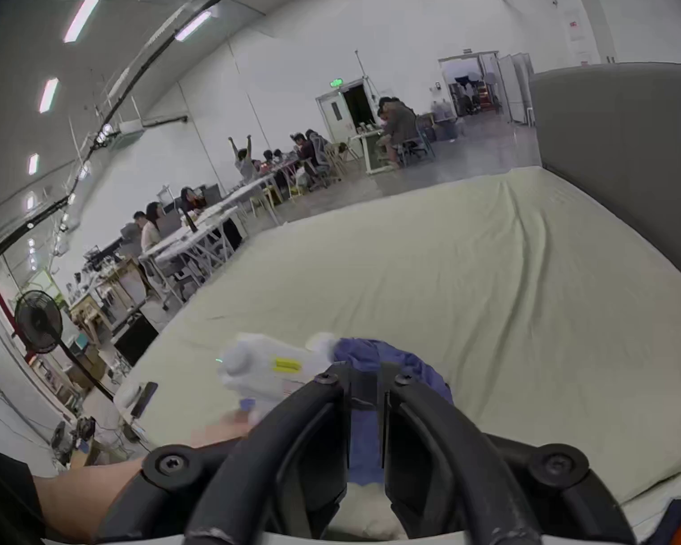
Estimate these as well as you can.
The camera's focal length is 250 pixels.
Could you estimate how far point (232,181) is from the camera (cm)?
805.5
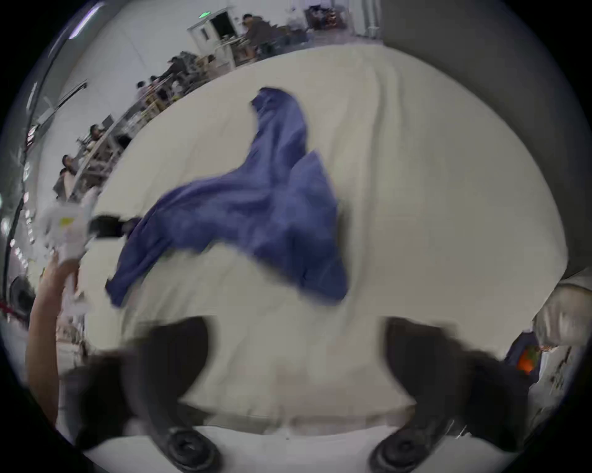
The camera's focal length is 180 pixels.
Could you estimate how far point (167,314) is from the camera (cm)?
20.8
